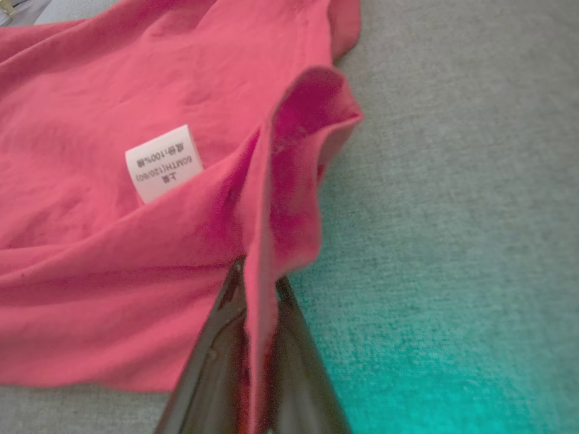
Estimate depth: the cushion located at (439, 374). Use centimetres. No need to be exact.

8

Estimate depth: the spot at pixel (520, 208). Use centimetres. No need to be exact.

10

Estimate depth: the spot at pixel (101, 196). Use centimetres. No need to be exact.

12

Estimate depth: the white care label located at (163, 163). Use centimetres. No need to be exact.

10

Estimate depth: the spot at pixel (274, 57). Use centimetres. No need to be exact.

13

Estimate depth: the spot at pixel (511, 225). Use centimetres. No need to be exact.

9

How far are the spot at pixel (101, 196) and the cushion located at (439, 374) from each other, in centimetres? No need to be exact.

13

